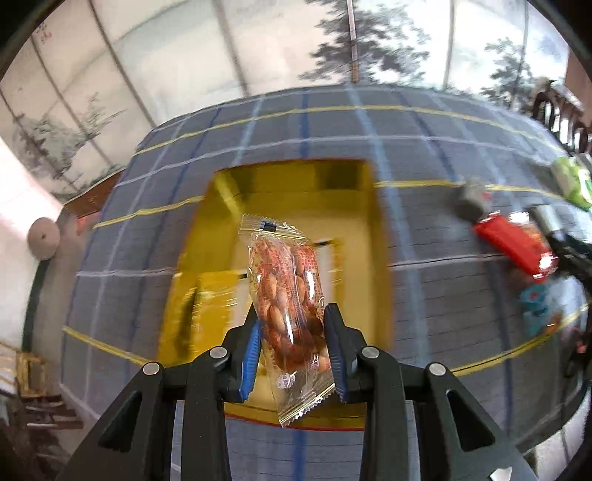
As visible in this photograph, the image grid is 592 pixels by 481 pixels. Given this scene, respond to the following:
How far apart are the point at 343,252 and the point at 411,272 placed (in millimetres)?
71

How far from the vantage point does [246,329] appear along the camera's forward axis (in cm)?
9.2

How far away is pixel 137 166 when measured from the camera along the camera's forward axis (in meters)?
0.40

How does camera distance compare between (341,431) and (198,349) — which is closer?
(341,431)

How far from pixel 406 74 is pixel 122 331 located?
1245mm

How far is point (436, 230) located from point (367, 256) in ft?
0.29

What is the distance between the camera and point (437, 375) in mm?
58

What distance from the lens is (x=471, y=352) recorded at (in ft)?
0.48

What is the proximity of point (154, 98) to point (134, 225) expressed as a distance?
2.943 ft

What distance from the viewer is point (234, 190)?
0.27 meters

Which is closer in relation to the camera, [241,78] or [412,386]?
[412,386]

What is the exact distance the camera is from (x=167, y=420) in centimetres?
5.0

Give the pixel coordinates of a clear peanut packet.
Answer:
(288, 296)

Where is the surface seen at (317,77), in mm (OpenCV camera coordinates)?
(95, -738, 753)

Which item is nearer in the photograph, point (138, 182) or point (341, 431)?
point (341, 431)

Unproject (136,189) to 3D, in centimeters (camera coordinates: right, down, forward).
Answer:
(-30.8, -12.2, 35.3)

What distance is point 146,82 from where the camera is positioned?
2.128ft

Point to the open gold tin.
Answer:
(373, 237)

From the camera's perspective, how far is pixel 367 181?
21.8 cm
